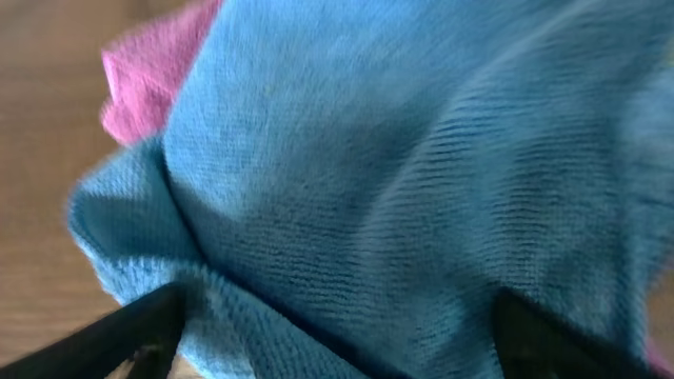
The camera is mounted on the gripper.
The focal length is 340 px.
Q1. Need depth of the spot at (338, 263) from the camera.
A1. 9.4 centimetres

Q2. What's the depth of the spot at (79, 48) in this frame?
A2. 19.6 centimetres

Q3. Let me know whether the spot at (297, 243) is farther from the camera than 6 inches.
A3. no

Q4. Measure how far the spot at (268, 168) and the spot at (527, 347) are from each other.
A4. 8.1 centimetres

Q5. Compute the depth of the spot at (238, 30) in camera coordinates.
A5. 11.5 centimetres

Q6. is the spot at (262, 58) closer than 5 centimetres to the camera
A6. no

